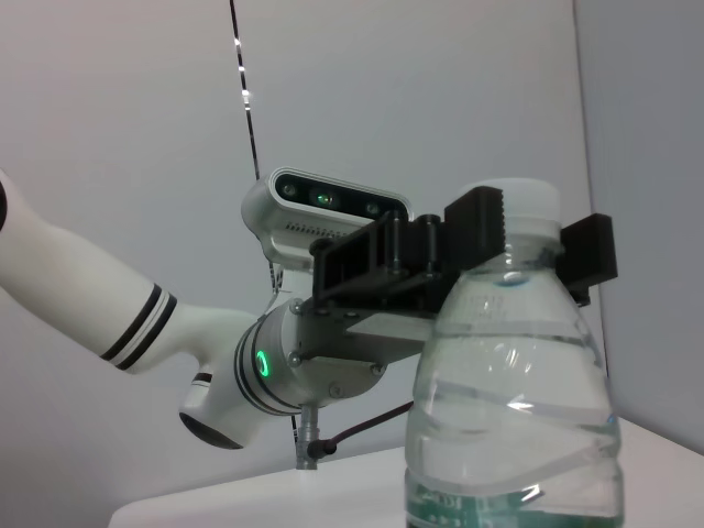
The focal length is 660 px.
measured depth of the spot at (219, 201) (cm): 74.6
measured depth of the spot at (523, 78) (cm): 79.9
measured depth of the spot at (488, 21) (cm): 78.6
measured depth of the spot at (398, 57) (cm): 76.9
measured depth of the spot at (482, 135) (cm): 79.5
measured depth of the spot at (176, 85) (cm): 72.5
